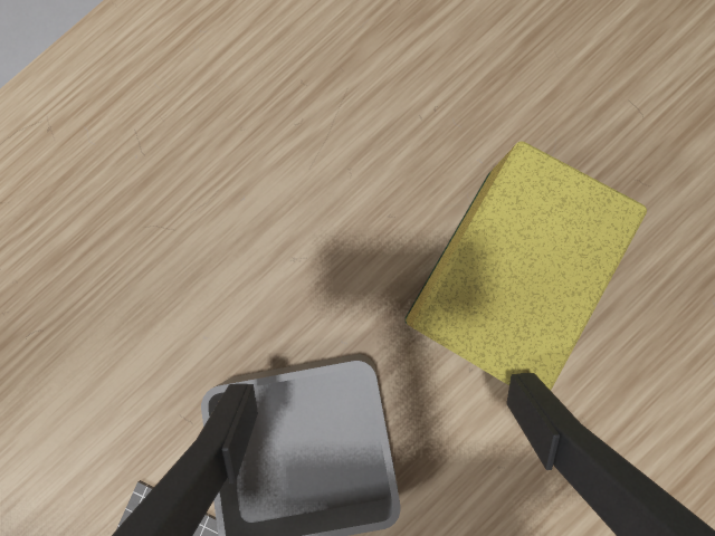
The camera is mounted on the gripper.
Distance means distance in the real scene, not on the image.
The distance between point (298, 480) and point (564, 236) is 158 mm.
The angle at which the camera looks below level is 84 deg.
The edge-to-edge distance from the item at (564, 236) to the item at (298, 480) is 25 mm.
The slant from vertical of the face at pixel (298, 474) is 90 deg.
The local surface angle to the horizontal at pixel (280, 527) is 90 deg.
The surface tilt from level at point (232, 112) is 0 deg.
